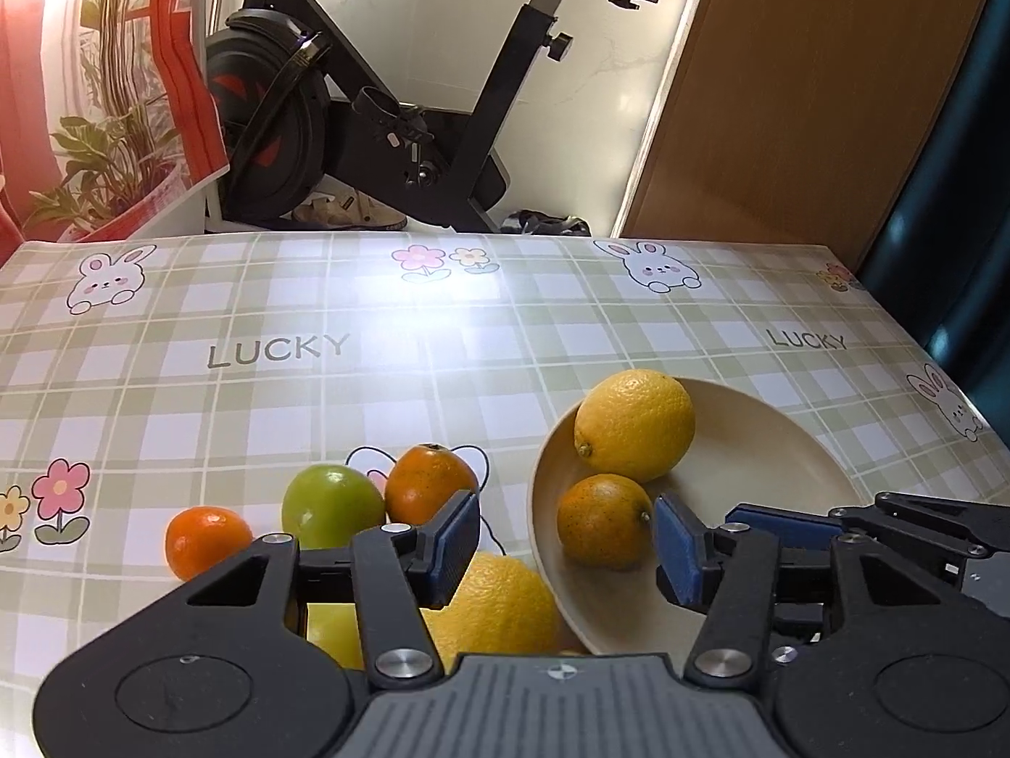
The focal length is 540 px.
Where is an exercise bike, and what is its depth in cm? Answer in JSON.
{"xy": [431, 165], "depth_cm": 96.9}
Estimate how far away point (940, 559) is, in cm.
14.9
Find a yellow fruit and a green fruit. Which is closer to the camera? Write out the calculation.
Yellow fruit: at (636, 421), depth ≈ 24.8 cm
Green fruit: at (330, 502), depth ≈ 19.4 cm
Depths: 19.4 < 24.8
Closer: green fruit
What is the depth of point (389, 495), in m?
0.216
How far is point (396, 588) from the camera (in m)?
0.080
